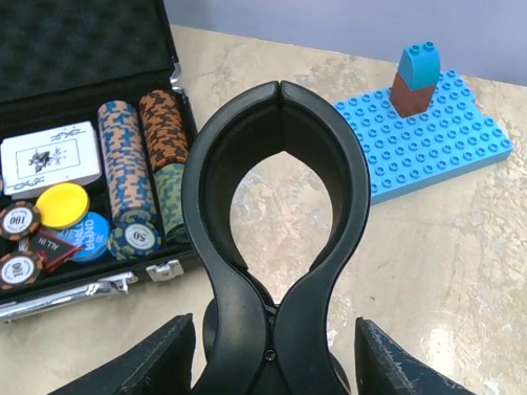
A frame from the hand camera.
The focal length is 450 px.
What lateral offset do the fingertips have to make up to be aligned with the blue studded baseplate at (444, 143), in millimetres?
166 mm to the right.
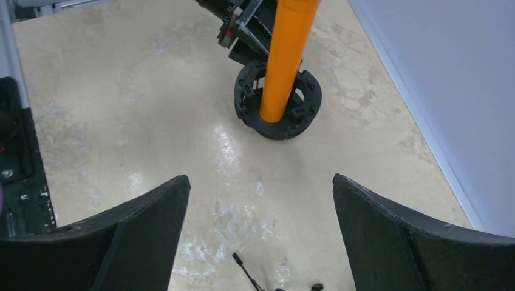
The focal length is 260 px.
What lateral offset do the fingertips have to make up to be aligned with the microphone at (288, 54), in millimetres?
27 mm to the right.
